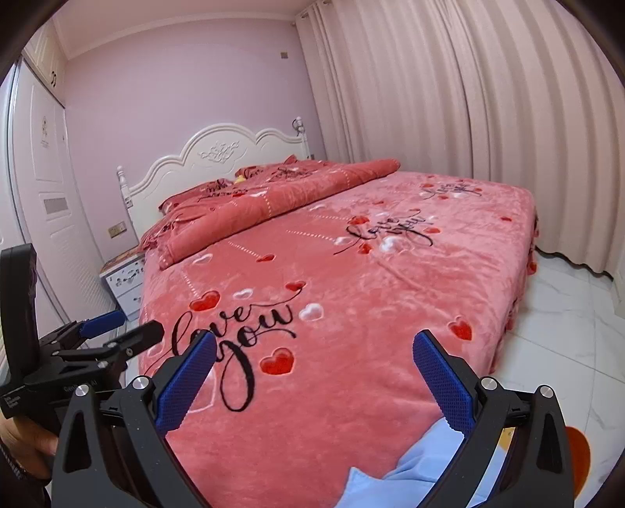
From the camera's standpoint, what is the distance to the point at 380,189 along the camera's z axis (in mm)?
1230

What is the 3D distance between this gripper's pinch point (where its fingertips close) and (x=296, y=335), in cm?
28.2

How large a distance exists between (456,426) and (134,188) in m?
2.246

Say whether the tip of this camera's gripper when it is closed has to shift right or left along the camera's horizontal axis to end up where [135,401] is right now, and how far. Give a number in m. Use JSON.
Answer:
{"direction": "left", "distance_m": 0.060}

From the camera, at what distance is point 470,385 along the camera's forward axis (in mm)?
68

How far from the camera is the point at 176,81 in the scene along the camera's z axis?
1.426 metres

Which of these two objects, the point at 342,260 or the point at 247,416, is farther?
the point at 342,260

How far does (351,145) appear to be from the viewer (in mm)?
2152

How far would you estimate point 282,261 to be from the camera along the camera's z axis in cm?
68.1

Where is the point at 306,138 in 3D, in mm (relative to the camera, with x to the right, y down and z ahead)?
(-51, -1386, 2379)

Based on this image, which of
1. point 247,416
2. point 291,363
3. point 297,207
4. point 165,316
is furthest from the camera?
point 297,207

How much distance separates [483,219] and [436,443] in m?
0.729

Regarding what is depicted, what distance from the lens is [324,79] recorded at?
1.951 metres

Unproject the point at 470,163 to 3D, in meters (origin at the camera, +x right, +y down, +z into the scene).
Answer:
(1.131, -0.731, 1.336)

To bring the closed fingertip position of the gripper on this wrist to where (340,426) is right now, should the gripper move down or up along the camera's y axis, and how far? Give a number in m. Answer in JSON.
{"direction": "down", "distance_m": 0.155}

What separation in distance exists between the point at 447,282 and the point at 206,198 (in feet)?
4.453

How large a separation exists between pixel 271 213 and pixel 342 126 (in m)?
1.613

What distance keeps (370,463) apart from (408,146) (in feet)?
6.820

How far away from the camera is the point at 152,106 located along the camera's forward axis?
139.5cm

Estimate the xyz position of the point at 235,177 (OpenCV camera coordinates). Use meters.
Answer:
(-0.711, -0.825, 2.073)

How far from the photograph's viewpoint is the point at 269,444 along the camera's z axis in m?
0.226

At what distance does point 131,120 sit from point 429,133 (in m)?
2.454

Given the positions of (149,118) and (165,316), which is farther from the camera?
(149,118)

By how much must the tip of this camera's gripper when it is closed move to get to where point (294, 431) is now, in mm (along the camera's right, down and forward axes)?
(-21, 162, 111)

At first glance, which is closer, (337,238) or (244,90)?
(337,238)

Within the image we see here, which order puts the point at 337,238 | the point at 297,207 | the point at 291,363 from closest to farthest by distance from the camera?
the point at 291,363
the point at 337,238
the point at 297,207

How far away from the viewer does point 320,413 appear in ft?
0.850
